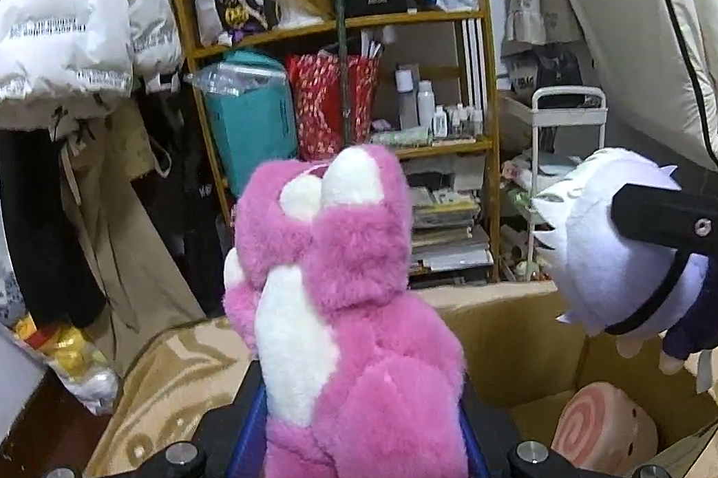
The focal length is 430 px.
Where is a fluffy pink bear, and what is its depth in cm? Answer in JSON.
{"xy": [356, 338], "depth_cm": 9.1}
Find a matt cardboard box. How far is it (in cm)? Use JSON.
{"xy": [528, 351], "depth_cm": 28.6}
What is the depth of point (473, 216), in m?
1.089
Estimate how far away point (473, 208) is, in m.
1.076
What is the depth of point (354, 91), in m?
0.892
